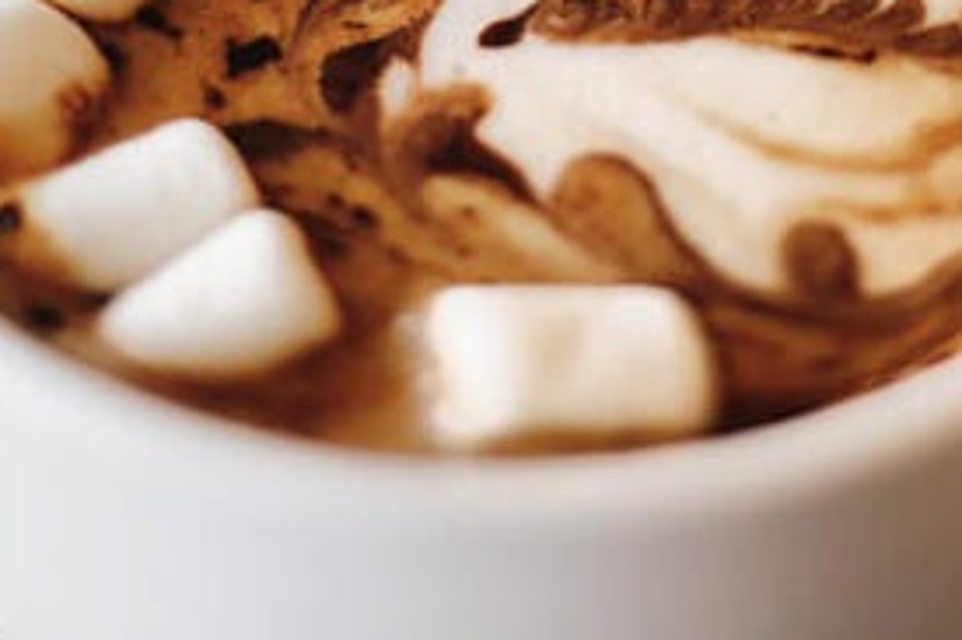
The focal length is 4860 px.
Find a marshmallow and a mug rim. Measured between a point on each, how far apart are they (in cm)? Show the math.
Marshmallow: pixel (564, 365), depth ≈ 26.8 cm
Mug rim: pixel (753, 449), depth ≈ 26.1 cm
Gap across the image ≈ 1.1 cm
Depth gap = 26.8 - 26.1 = 0.7 cm
Total distance = √(gap across the image² + depth gap²) = √(1.1² + 0.7²) = 1.3 cm
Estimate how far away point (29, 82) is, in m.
0.289
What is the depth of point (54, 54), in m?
0.291
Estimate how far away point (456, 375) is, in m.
0.271
